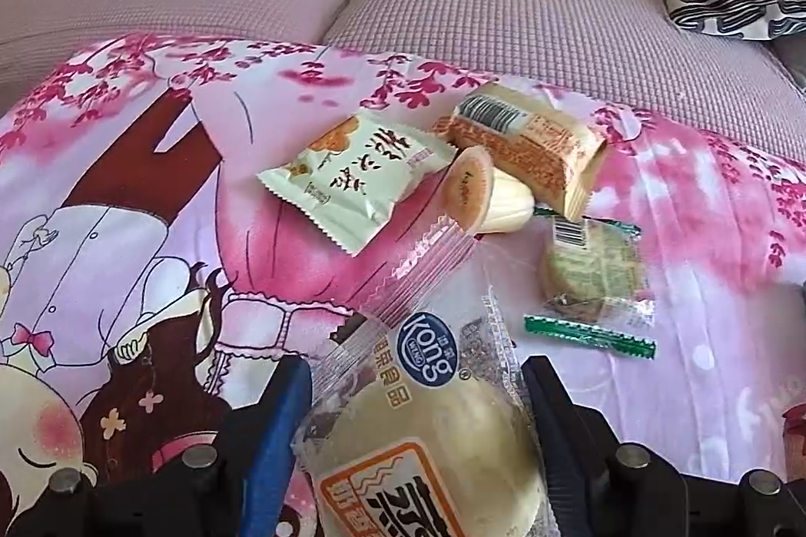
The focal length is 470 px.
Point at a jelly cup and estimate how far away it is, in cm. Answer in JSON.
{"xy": [490, 193], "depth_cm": 21.0}
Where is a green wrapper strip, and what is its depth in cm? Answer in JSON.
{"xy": [588, 336], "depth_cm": 19.8}
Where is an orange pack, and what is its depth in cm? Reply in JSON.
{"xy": [536, 147], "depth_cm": 22.9}
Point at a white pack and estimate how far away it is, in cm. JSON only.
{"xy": [351, 179], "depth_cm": 22.9}
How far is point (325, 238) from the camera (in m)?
0.22
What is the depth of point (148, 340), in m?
0.18
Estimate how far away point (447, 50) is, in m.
0.37
